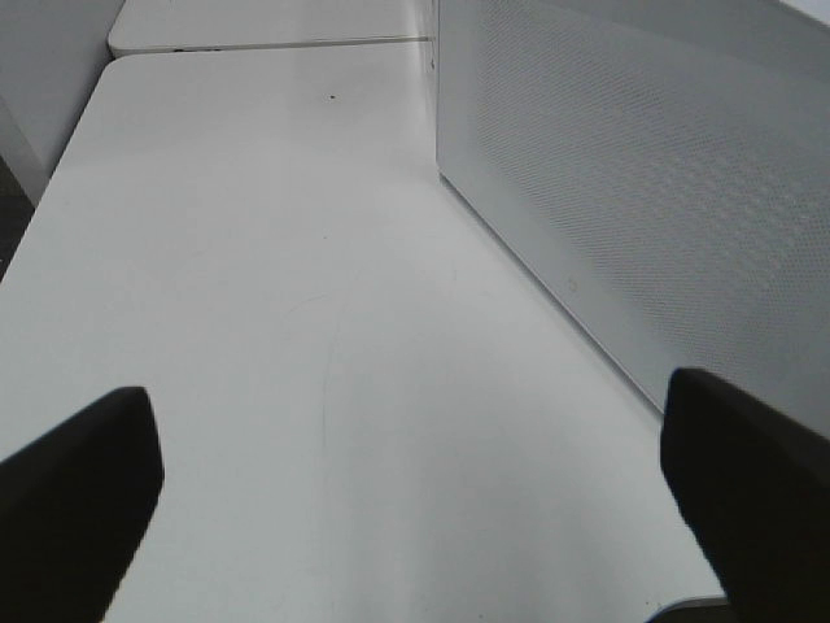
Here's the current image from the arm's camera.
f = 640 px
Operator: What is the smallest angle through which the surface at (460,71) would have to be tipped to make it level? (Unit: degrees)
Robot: 90
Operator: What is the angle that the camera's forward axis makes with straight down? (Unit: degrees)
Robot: 39
